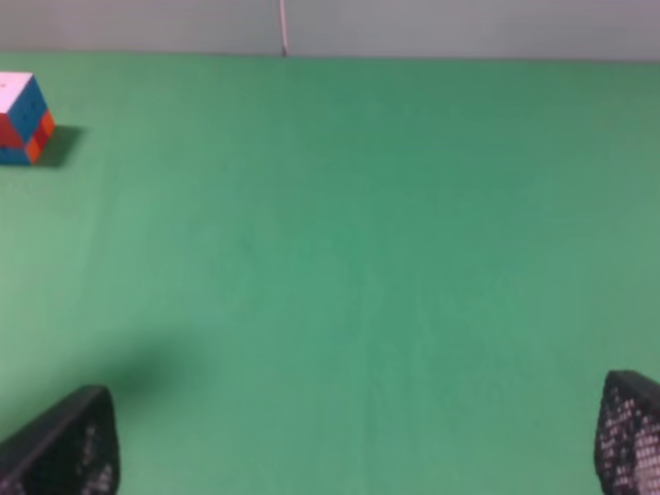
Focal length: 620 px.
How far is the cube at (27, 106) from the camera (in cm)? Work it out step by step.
Physical size ≈ 7.5 cm
Endpoints: (27, 72), (27, 164)
Size in the image = 164 - 72 = 92 px
Distance from the camera = focal length · physical size / size in the image = 620 · 7.5 / 92 = 50.5 cm
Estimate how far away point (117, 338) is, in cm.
41.9
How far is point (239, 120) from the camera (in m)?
0.579
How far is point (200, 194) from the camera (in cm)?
51.2
